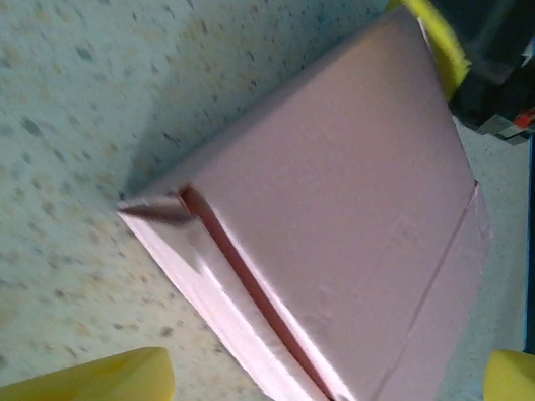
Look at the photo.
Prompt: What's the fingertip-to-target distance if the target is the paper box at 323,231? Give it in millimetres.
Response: 47 mm

